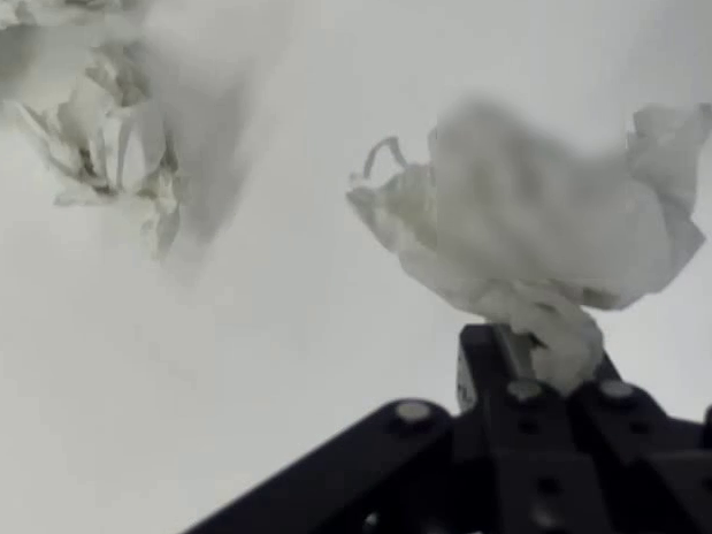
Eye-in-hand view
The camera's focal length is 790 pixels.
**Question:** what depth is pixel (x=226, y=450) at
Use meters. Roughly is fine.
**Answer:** Approximately 0.32 meters.

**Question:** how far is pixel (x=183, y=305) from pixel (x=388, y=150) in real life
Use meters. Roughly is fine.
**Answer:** Approximately 0.09 meters.

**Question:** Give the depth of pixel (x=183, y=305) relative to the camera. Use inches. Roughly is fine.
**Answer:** Approximately 11 inches.

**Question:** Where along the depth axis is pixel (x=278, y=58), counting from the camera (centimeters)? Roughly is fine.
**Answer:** Approximately 24 centimeters.

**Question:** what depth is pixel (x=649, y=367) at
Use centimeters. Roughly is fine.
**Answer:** Approximately 34 centimeters.

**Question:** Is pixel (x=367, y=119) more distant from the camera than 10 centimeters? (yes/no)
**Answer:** Yes.

